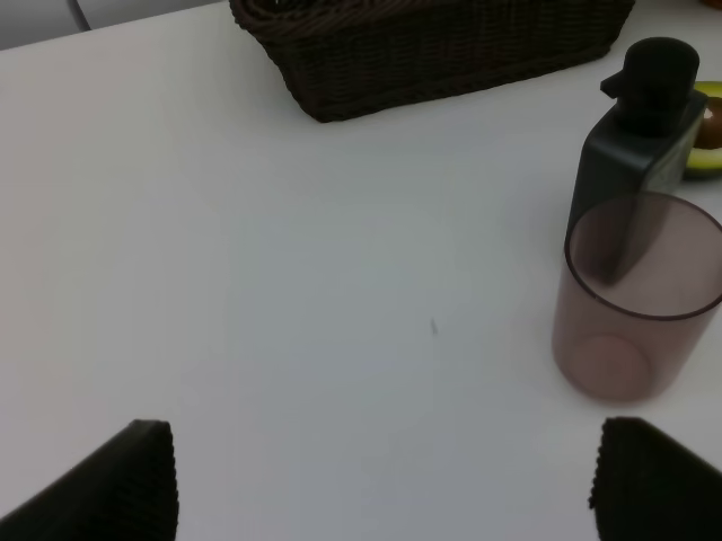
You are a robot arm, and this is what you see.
Operator: Which of the surface at <203, 178> and the pump bottle at <639, 145> is at the greater distance from the camera?
Robot: The surface at <203, 178> is more distant.
Operator: Of the dark basket at <452, 56> and the surface at <487, 361>, which lies nearer to the camera?
Robot: I'd say the surface at <487, 361>.
Operator: From the camera's point of view, which is nearer: the surface at <359, 277> or the surface at <279, 469>?
Robot: The closer one is the surface at <279, 469>.
Operator: How big is the depth gap between the surface at <423, 60> and the surface at <135, 333> in cm?
Robot: About 7.1 cm.
Operator: Find the distance between the surface at <129, 265> and the camera. I need it in cm.
Robot: I'd say 44.0 cm.
Operator: Using depth, how far is the pump bottle at <639, 145> from the dark basket at <452, 56> in cm?
Robot: Estimated: 18.5 cm.
Operator: Distance between the surface at <135, 333> and the surface at <423, 60> please
I need it in cm.
Robot: roughly 26.5 cm
Operator: How far do you reckon the surface at <279, 469> is from the surface at <129, 265> in cm?
Robot: 17.2 cm or so.
